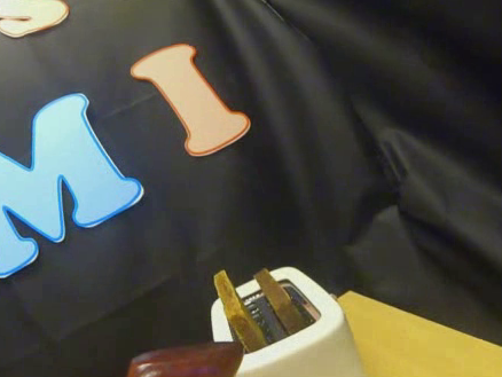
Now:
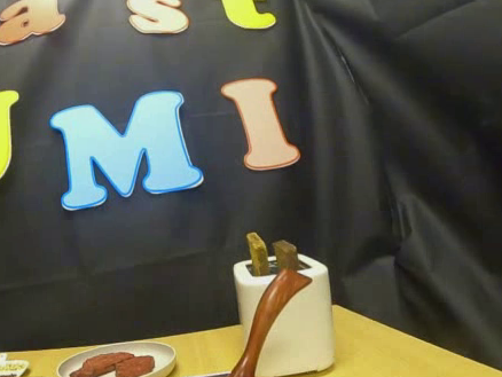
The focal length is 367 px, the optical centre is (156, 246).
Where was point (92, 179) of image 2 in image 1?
[14, 233]
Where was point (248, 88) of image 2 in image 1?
[162, 61]
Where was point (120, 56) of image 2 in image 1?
[0, 74]
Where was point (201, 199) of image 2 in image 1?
[150, 214]
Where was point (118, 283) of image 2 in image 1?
[92, 342]
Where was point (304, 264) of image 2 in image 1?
[312, 304]
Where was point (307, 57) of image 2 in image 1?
[220, 8]
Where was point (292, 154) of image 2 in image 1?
[240, 122]
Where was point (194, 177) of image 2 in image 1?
[131, 190]
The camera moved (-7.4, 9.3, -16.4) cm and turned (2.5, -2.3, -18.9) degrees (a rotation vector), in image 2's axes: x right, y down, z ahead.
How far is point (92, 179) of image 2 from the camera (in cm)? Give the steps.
In image 1: (14, 233)
Lens distortion: too large to triangulate
Depth ≈ 83.4 cm
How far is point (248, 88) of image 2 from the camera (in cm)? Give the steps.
In image 1: (162, 61)
Lens distortion: too large to triangulate
Depth ≈ 87.0 cm
